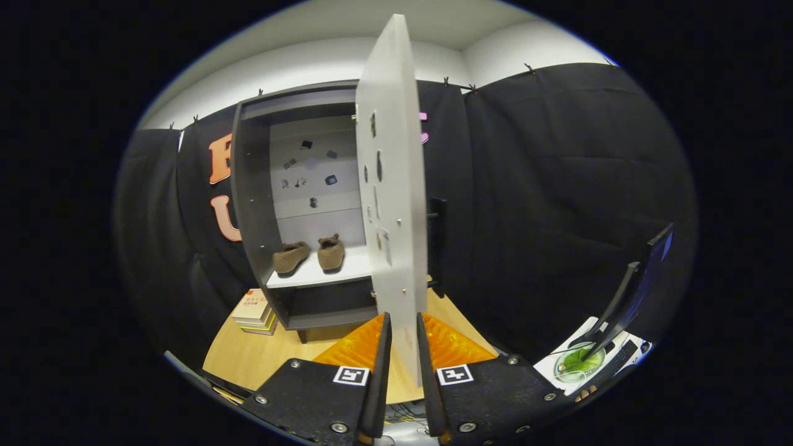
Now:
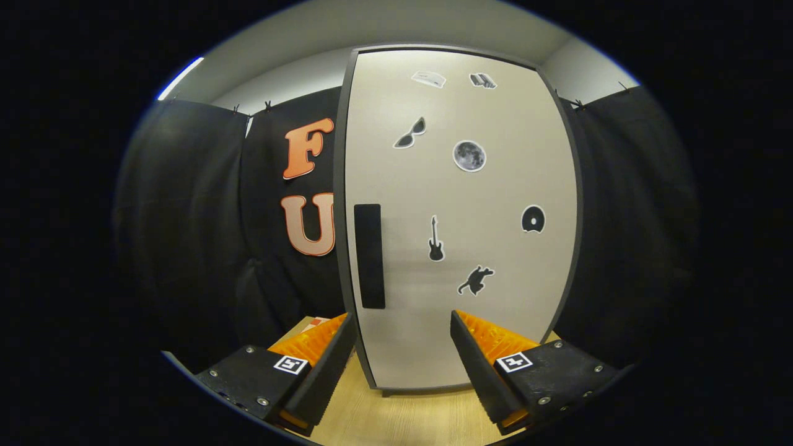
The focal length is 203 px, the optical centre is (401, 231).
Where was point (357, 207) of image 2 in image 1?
moved
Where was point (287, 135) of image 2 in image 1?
[210, 146]
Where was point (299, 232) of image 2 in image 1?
[227, 224]
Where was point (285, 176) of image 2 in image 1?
[211, 181]
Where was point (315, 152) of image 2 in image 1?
[230, 155]
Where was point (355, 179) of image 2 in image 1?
moved
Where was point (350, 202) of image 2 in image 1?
moved
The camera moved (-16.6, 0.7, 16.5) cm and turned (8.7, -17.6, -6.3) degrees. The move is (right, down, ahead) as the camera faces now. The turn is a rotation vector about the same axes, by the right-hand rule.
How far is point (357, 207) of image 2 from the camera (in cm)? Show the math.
In image 1: it moved, so can't triangulate
Depth by eye ≈ 22.3 cm
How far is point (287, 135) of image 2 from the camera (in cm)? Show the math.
In image 1: (210, 146)
Lens distortion: too large to triangulate
Depth by eye ≈ 72.2 cm
